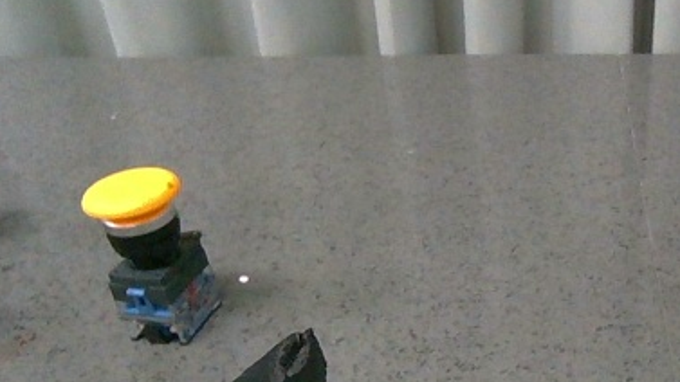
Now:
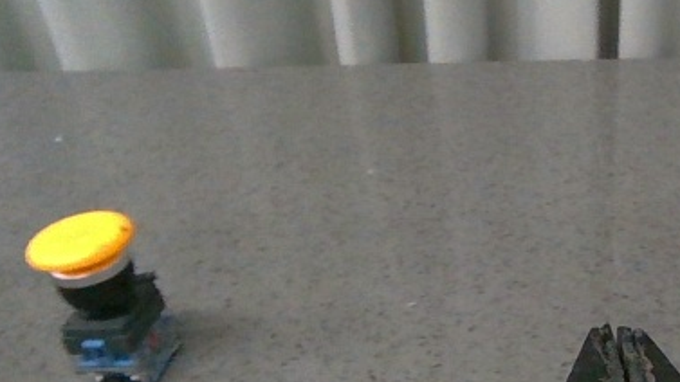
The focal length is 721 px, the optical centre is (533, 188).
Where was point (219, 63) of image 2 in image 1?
[264, 52]
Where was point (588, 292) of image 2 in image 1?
[623, 265]
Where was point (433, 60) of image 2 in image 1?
[471, 52]
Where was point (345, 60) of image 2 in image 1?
[385, 51]
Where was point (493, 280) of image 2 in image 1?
[529, 251]
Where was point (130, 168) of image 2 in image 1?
[181, 144]
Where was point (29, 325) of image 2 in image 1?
[89, 281]
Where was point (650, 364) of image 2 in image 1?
on the gripper
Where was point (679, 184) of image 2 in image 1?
out of view
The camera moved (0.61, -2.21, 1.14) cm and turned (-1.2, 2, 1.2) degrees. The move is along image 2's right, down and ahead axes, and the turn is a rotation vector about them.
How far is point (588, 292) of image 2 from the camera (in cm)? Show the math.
Same point in image 1: (623, 265)
Lens distortion: small
With the camera's turn undone = (623, 265) rotated by (1.2, -2, -1.2) degrees = (599, 248)
Parallax in y = 248 − 292 = -44 px
Pixels from centre = 248 − 188 = 60 px
Depth = (focal length × move down − pixels from centre × move ahead) / parallax = (721 × (-2.21) − 60 × 1.14) / (-44) = (-1593.41 − 68.4) / (-44) = -1661.81 / (-44) = 37.8 cm
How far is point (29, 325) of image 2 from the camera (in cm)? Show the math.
Same point in image 1: (89, 281)
Lens distortion: small
With the camera's turn undone = (89, 281) rotated by (1.2, -2, -1.2) degrees = (57, 277)
Parallax in y = 277 − 325 = -48 px
Pixels from centre = 277 − 188 = 89 px
Depth = (focal length × move down − pixels from centre × move ahead) / parallax = (721 × (-2.21) − 89 × 1.14) / (-48) = (-1593.41 − 101.46) / (-48) = -1694.87 / (-48) = 35.3 cm
